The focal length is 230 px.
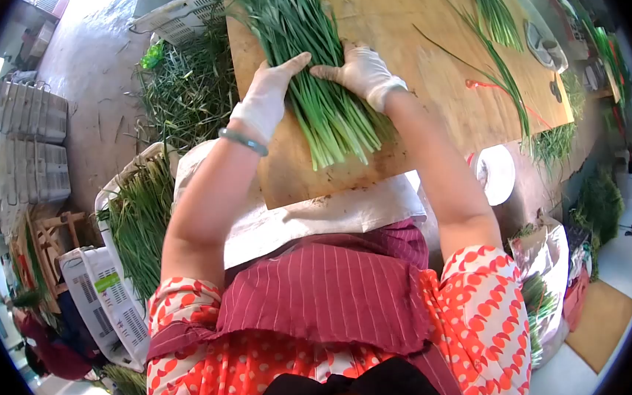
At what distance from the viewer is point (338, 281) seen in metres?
0.205

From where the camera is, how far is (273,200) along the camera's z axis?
352mm

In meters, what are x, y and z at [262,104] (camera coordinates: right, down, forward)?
(-0.063, -0.110, 0.248)

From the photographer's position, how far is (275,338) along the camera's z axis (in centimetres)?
16.5

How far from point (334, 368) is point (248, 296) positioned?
3.58 inches

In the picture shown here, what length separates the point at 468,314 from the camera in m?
0.143

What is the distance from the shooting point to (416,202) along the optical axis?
1.144 ft

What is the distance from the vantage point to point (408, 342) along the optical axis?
142 mm

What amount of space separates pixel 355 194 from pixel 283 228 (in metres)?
0.127

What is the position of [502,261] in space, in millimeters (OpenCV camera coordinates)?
(184, 65, 160)

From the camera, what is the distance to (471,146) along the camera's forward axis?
32.9 cm

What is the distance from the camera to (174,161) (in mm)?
505

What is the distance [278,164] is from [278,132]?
0.171ft

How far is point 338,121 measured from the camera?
29.8cm

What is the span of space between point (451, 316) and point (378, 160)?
0.249 m

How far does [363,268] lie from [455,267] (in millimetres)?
100

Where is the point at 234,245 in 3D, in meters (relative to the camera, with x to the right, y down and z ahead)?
(-0.142, 0.085, 0.373)
